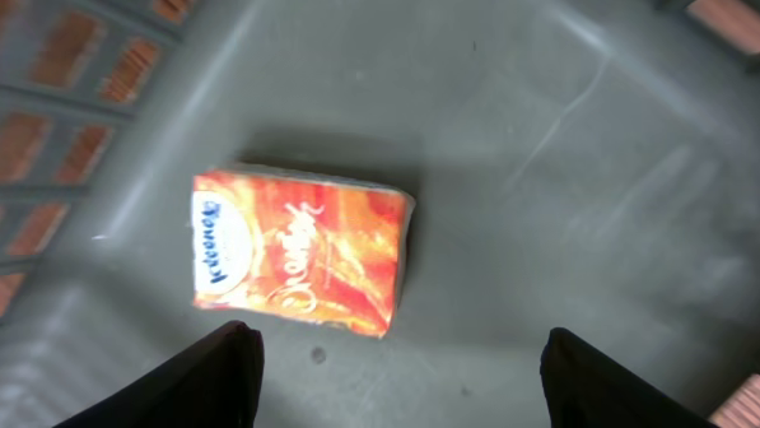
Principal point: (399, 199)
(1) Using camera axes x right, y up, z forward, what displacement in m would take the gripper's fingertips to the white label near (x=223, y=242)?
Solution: -0.060, 0.019, 0.049
